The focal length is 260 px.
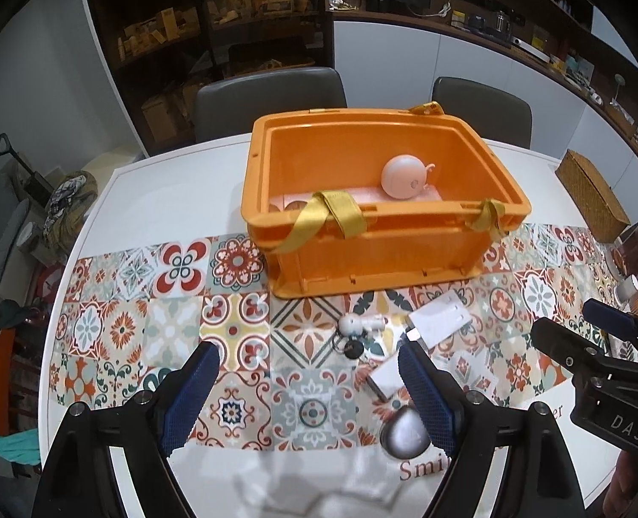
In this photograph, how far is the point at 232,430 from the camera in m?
0.231

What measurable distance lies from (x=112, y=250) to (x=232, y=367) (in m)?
0.333

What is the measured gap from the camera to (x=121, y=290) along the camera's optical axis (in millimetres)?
329

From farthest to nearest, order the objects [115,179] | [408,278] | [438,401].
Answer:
[115,179] → [408,278] → [438,401]

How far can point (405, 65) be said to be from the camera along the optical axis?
0.721 metres

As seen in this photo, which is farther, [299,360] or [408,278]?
[408,278]

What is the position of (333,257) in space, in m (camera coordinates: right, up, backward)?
(0.015, 0.001, -0.267)

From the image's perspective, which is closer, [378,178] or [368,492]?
[368,492]

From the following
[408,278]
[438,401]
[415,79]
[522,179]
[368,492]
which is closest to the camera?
[438,401]

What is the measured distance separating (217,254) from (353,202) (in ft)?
0.784

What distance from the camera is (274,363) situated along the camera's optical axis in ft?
0.903

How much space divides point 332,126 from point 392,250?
0.177 meters

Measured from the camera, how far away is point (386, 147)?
0.337 meters

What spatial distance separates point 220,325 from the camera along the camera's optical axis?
0.984ft

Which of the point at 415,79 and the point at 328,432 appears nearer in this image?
the point at 328,432

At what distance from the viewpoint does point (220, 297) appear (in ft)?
1.052

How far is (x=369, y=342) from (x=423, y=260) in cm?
11.5

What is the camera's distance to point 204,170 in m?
0.473

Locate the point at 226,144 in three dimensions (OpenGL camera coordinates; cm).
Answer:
(-20.4, 26.0, -52.0)

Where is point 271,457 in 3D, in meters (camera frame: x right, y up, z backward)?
(-0.049, -0.210, -0.216)

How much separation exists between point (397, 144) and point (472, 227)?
0.590ft

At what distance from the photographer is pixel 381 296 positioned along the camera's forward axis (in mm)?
317

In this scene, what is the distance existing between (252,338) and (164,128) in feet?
3.749
